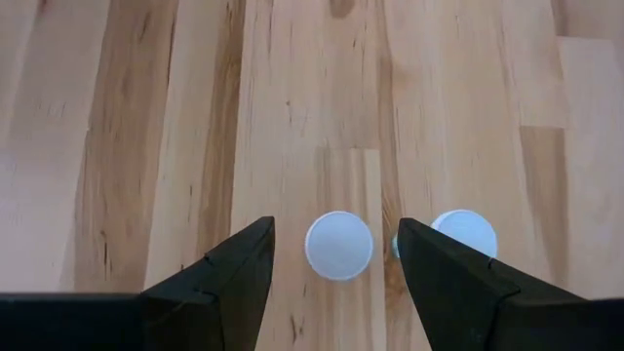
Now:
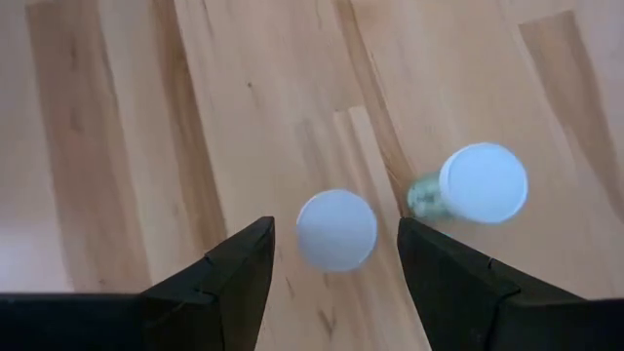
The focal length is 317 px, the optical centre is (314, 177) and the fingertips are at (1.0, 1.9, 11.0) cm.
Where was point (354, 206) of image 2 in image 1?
[358, 227]
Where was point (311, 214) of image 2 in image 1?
[323, 228]
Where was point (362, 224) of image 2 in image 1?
[362, 242]
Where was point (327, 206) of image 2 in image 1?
[338, 225]
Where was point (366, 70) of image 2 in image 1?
[388, 122]
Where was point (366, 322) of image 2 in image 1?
[327, 334]
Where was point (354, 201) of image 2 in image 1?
[358, 223]
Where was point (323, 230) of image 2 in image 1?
[329, 243]
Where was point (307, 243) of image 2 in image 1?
[313, 251]
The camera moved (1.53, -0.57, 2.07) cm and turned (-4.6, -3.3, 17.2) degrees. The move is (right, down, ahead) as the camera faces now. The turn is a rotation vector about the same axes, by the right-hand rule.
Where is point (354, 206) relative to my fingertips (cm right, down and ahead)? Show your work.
In image 1: (358, 227)
Lens distortion: small
With the camera's turn undone = (358, 227) rotated by (4.6, 3.3, -17.2) degrees = (385, 184)
Parallax in x = 385 − 354 = 31 px
Pixels from centre = 385 − 314 = 71 px
Depth = (focal length × move right − pixels from centre × move ahead) / parallax = (317 × 1.53 − 71 × 2.07) / 31 = (485.01 − 146.97) / 31 = 338.04 / 31 = 10.9 cm
Right of the camera = (x − centre x) × depth / focal length = (354 − 314) × 10.9 / 317 = 1.4 cm
Down from the camera = (y − centre y) × depth / focal length = (206 − 177) × 10.9 / 317 = 1.0 cm
From the fingertips = (right, down, depth) − fingertips = (1.4, 1.0, 10.9) − (1.0, 1.9, 11.0) = (0.4, -0.9, -0.1) cm
Between the fingers? yes
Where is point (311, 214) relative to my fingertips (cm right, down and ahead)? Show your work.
In image 1: (323, 228)
Lens distortion: small
With the camera's turn undone = (323, 228) rotated by (4.6, 3.3, -17.2) degrees = (352, 195)
Parallax in x = 352 − 311 = 41 px
Pixels from centre = 352 − 314 = 38 px
Depth = (focal length × move right − pixels from centre × move ahead) / parallax = (317 × 1.53 − 38 × 2.07) / 41 = (485.01 − 78.66) / 41 = 406.35 / 41 = 9.9 cm
Right of the camera = (x − centre x) × depth / focal length = (311 − 314) × 9.9 / 317 = -0.1 cm
Down from the camera = (y − centre y) × depth / focal length = (214 − 177) × 9.9 / 317 = 1.2 cm
From the fingertips = (right, down, depth) − fingertips = (-0.1, 1.2, 9.9) − (1.0, 1.9, 11.0) = (-1.1, -0.7, -1.1) cm
Between the fingers? maybe
